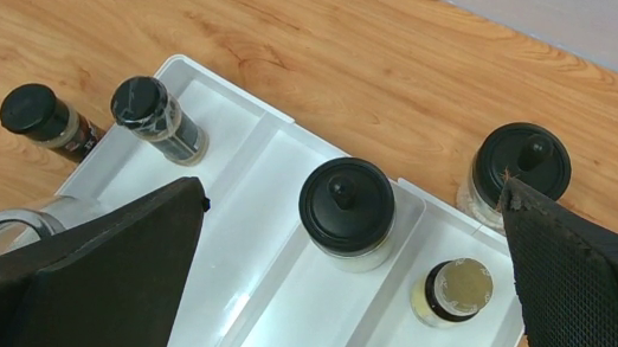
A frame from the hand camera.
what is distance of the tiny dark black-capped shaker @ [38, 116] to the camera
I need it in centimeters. 37 cm
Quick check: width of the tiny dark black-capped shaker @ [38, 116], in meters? 0.04 m
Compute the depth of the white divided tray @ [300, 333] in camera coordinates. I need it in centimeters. 40 cm
